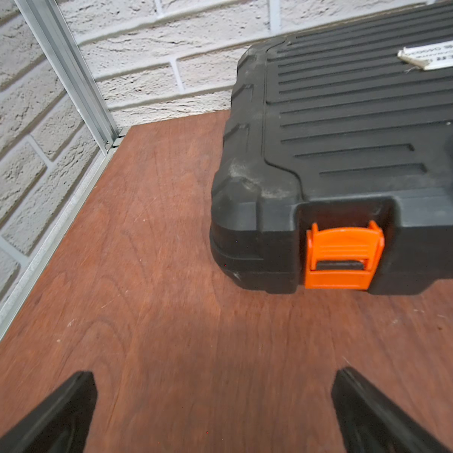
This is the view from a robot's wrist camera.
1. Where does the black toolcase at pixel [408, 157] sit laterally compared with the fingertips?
0.099 metres right
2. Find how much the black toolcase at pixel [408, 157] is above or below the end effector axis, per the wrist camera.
0.060 metres up
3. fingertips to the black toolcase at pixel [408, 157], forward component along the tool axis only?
0.071 metres
